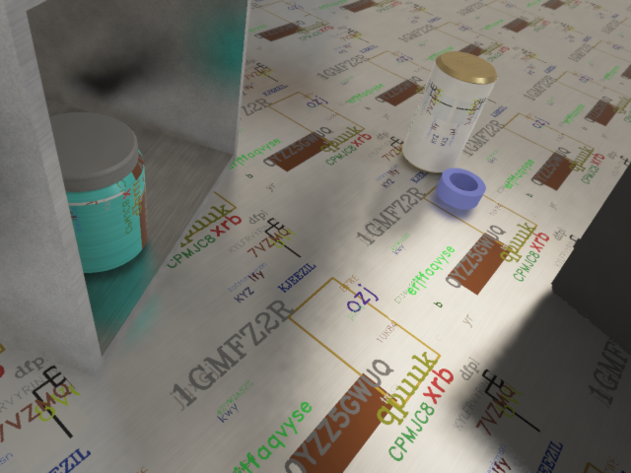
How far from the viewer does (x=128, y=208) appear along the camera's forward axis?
357 millimetres

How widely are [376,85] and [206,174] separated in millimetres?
341

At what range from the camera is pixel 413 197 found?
549mm

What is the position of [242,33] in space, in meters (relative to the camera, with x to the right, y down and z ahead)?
(-0.066, -0.182, 0.437)

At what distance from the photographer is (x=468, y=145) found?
2.132 feet

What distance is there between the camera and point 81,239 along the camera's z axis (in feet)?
1.149

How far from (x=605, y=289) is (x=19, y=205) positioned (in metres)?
0.435

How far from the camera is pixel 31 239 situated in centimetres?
24.6

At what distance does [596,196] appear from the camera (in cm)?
61.8

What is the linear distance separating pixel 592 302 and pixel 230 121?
37.7cm

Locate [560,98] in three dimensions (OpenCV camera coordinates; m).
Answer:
(0.385, -0.219, 0.804)

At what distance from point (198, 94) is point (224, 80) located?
0.113ft

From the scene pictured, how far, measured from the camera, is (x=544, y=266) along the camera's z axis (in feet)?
1.667

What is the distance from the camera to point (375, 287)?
44.5 cm

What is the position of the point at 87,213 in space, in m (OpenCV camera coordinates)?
(-0.160, -0.016, 0.335)

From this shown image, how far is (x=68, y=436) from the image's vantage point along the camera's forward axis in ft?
0.998
